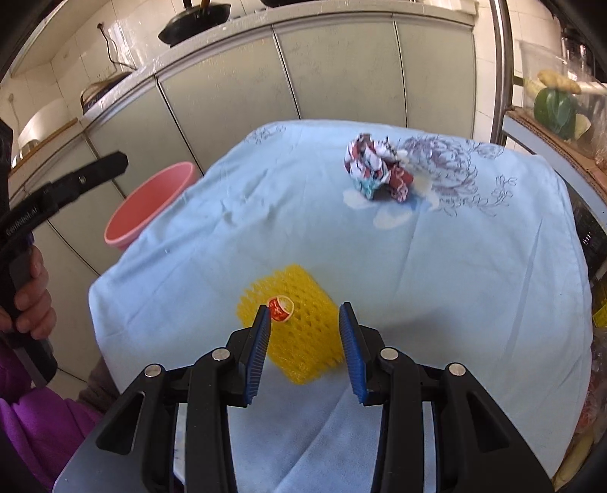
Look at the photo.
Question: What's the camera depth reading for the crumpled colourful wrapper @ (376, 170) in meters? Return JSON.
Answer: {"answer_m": 0.194}

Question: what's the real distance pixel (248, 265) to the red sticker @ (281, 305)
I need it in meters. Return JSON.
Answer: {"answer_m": 0.066}

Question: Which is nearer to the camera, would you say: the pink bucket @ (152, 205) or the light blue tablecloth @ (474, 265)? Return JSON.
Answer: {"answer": "light blue tablecloth"}

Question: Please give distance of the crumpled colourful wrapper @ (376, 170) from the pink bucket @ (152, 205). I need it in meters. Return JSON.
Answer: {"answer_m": 0.484}

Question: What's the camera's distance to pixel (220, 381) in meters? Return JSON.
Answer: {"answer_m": 0.067}

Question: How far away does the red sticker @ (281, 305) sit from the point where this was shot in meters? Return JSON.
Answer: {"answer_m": 0.150}

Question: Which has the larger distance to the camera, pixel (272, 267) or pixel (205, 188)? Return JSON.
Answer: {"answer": "pixel (205, 188)"}

